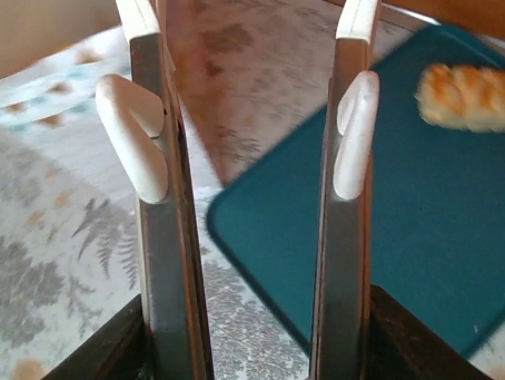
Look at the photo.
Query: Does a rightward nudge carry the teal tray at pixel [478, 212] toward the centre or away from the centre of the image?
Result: away from the centre
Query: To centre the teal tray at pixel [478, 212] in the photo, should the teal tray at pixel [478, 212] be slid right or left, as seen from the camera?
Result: left
